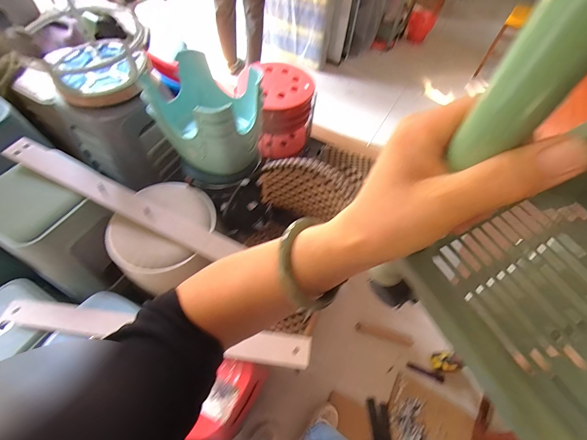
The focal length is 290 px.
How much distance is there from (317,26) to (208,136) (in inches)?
73.81

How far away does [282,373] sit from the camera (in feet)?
4.076

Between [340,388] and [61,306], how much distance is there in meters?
1.082

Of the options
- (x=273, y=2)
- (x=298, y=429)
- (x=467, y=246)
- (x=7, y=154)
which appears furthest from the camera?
(x=273, y=2)

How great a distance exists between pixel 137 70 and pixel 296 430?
140.5 centimetres

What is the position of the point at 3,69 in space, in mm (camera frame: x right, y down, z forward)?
(-1000, -519, 1008)

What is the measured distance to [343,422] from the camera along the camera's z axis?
1.181 meters

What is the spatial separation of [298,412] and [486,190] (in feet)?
4.393

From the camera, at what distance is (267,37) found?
8.071 feet

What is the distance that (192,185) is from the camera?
96.8 centimetres

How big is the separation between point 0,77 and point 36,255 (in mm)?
631

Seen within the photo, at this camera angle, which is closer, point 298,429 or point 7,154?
point 7,154

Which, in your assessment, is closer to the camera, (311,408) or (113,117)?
(113,117)

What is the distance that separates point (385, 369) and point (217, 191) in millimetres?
1042

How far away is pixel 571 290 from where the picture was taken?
0.946ft

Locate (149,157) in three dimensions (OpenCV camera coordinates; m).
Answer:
(-0.529, -0.231, 1.072)

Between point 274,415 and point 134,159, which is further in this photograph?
point 274,415

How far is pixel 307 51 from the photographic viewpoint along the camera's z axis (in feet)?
7.855

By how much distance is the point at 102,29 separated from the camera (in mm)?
821

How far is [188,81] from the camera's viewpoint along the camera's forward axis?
0.952 m

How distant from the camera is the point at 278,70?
123.1 cm

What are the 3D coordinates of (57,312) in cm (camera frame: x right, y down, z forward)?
(-73.8, 29.0, 91.5)

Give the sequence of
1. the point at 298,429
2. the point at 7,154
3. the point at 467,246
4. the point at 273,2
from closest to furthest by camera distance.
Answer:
the point at 467,246, the point at 7,154, the point at 298,429, the point at 273,2
